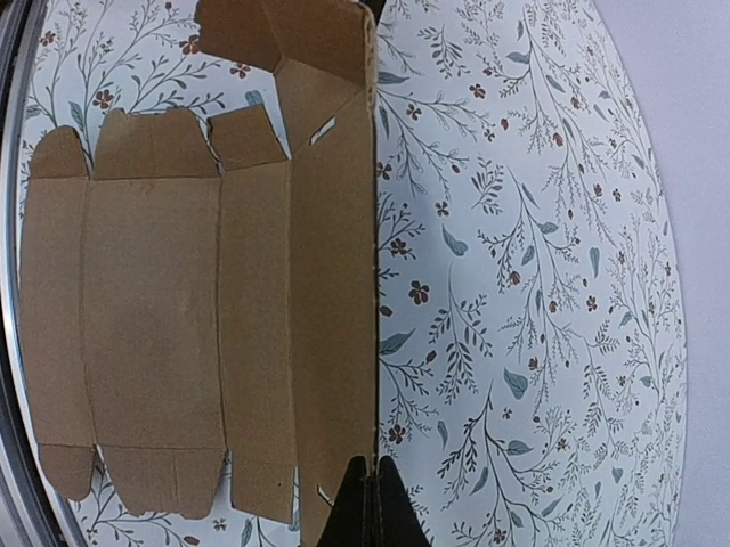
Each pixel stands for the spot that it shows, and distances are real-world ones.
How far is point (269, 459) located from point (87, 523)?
154mm

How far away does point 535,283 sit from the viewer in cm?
32.2

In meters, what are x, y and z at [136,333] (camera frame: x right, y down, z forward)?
(-0.132, 0.035, 0.194)

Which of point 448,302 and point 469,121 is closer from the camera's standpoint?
point 448,302

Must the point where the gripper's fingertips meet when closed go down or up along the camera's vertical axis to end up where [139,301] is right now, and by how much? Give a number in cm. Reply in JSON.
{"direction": "up", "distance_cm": 3.5}

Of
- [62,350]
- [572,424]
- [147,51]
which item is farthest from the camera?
[572,424]

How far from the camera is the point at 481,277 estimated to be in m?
0.302

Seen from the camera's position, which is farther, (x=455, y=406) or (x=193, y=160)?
(x=455, y=406)

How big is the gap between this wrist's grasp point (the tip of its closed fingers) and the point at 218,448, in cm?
15.0

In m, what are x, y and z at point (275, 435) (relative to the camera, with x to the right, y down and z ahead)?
(-0.052, 0.093, 0.202)

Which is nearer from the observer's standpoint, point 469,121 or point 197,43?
point 197,43

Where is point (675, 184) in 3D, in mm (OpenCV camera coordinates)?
(433, -122, 417)

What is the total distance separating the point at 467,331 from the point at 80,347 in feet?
0.879

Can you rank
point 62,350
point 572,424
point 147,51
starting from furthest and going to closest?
1. point 572,424
2. point 147,51
3. point 62,350

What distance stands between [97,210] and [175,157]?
0.188ft

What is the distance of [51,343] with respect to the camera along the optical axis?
0.173 m

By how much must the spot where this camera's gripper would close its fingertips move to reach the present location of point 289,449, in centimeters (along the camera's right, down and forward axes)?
(-4.5, 4.8, 10.8)

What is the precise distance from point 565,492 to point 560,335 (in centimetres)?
16.9

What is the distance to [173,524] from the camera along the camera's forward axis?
20.3cm

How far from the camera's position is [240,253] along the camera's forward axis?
0.697ft

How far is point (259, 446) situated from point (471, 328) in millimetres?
179

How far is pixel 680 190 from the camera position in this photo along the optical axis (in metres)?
0.412

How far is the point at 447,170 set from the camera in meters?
0.302

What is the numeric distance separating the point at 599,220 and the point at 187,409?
41.3cm

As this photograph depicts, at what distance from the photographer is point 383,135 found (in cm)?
28.6

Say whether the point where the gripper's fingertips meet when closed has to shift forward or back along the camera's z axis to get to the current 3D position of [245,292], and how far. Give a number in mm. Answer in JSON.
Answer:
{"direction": "forward", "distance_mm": 117}

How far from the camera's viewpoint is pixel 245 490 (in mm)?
202
